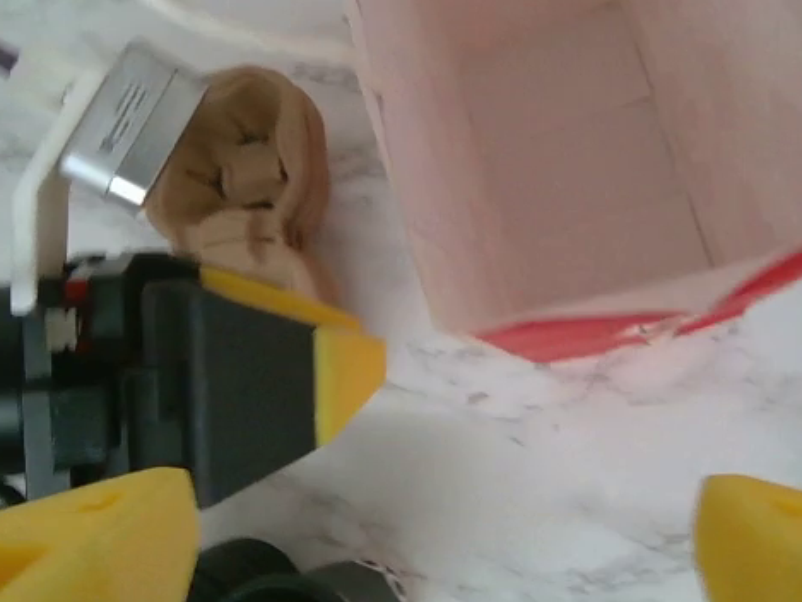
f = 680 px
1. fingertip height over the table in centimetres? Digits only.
30.7
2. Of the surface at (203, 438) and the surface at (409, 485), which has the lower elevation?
surface at (409, 485)
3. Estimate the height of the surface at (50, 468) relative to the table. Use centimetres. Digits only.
26.5
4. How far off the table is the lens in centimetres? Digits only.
40.3
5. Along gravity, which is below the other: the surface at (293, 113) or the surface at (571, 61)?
surface at (571, 61)
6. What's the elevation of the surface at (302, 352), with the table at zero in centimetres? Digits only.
22.6
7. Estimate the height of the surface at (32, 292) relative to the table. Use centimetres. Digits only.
26.5
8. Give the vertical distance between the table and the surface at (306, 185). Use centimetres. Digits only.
7.1
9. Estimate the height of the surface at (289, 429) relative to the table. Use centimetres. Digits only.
22.4
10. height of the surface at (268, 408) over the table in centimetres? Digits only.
22.9
